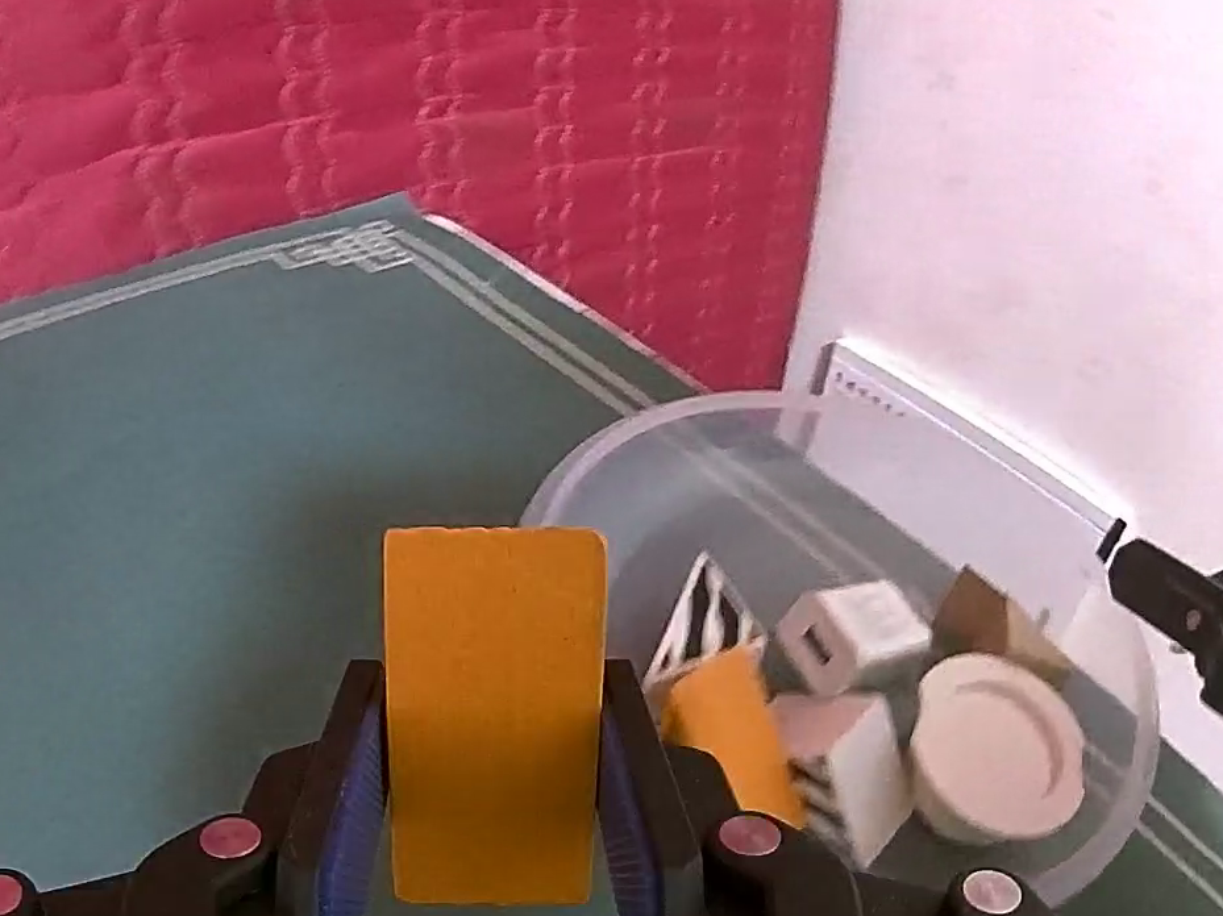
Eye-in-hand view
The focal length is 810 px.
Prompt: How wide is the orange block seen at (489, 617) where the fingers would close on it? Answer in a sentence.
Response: A gripper closing on the orange block seen at (489, 617) needs an opening of about 3 cm.

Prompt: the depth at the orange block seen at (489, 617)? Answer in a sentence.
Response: The orange block seen at (489, 617) has a depth from the camera of 10 cm.

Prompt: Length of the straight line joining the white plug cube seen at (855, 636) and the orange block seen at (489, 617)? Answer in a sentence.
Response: The distance of the white plug cube seen at (855, 636) from the orange block seen at (489, 617) is about 15 cm.

